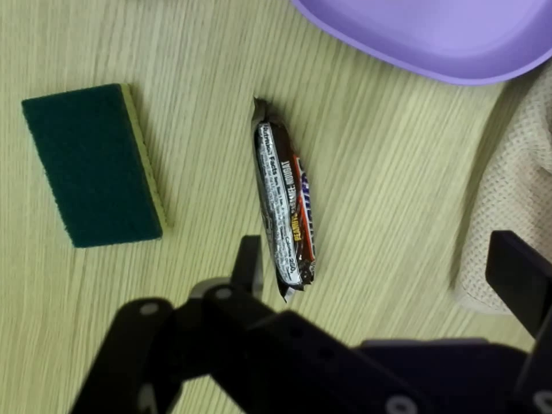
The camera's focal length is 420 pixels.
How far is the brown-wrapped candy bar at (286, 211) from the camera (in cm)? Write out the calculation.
Actual size ≈ 12.4 cm
Edges: (272, 109), (297, 290)
Apparent size = √((297 - 272)² + (290 - 109)²) = 183 px
Distance = focal length · actual size / apparent size = 420 · 12.4 / 183 = 28.5 cm
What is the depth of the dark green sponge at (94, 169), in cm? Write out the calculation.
Actual size ≈ 10.8 cm
Edges: (73, 90), (115, 242)
Apparent size = √((115 - 73)² + (242 - 90)²) = 158 px
Distance = focal length · actual size / apparent size = 420 · 10.8 / 158 = 28.7 cm
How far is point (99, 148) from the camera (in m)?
0.28
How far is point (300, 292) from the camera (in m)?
0.33
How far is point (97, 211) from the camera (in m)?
0.30
